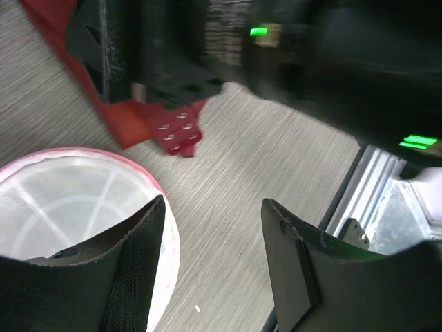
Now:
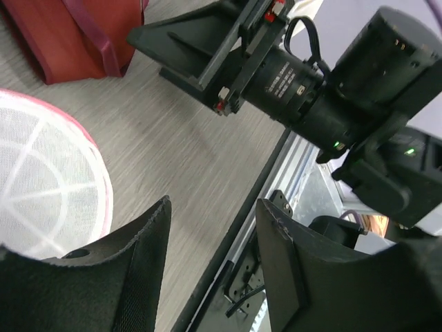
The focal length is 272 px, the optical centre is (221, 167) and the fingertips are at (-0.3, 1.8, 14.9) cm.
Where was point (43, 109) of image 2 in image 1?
[114, 162]
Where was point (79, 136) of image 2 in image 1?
[145, 182]
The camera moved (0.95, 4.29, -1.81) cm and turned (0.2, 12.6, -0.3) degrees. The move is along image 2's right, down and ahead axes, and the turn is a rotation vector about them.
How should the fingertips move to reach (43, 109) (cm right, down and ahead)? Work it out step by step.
In image 1: (114, 162)
Lens distortion: small
Without the rotation = (114, 162) rotated by (-0.2, -12.6, 0.3) degrees = (37, 162)
Shift in y = 162 - 109 = 53 px
Pixels from centre = 162 - 167 = -5 px
Depth = (focal length * move down - pixels from centre * move ahead) / shift = (272 * 4.29 - (-5) * (-1.81)) / 53 = (1166.88 - 9.05) / 53 = 1157.83 / 53 = 21.8 cm
Right of the camera: about -14.4 cm
Down from the camera: about -4.7 cm
From the fingertips = (right, down, depth) - fingertips = (-14.4, -4.7, 21.8) - (-0.3, 1.8, 14.9) = (-14.1, -6.5, 6.9) cm
Would the fingertips close on that exact spot? no
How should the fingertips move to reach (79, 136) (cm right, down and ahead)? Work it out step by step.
In image 1: (145, 182)
Lens distortion: small
Without the rotation = (145, 182) rotated by (-0.2, -12.6, 0.3) degrees = (75, 184)
Shift in y = 184 - 136 = 48 px
Pixels from centre = 184 - 167 = 17 px
Depth = (focal length * move down - pixels from centre * move ahead) / shift = (272 * 4.29 - 17 * (-1.81)) / 48 = (1166.88 - (-30.77)) / 48 = 1197.65 / 48 = 25.0 cm
Right of the camera: about -13.2 cm
Down from the camera: about -2.9 cm
From the fingertips = (right, down, depth) - fingertips = (-13.2, -2.9, 25.0) - (-0.3, 1.8, 14.9) = (-12.9, -4.7, 10.1) cm
Would the fingertips close on that exact spot? no
